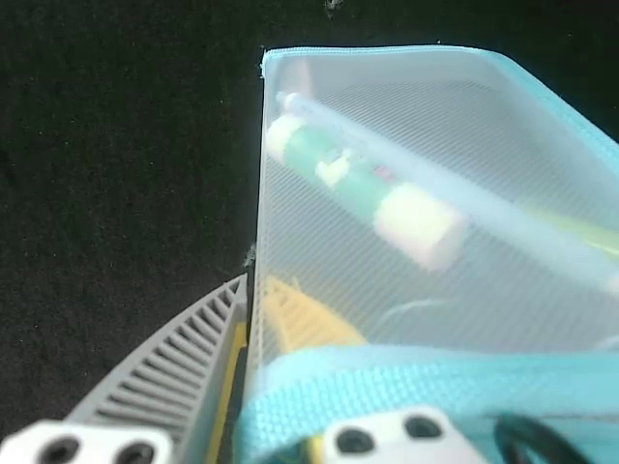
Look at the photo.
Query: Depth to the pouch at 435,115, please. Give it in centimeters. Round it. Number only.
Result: 21
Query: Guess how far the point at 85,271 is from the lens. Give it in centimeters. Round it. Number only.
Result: 25
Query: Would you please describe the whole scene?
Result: A see-through mesh pouch with light blue edging lies on a dark, fabric-like surface. Inside it are a green and white cylindrical item, a long pale stick-like item and something yellowish at the right. At the bottom, the ribbed grey and yellow fingers of a gripper are positioned around the pouch's edge.
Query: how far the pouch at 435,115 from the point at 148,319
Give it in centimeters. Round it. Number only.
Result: 19
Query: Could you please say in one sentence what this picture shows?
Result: A gripper is at the edge of a translucent mesh pouch with light blue trim, which holds a green and white tube-shaped item and other things on a dark surface.
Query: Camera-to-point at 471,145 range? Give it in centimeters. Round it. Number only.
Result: 20
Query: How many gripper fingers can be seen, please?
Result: Two gripper fingers.
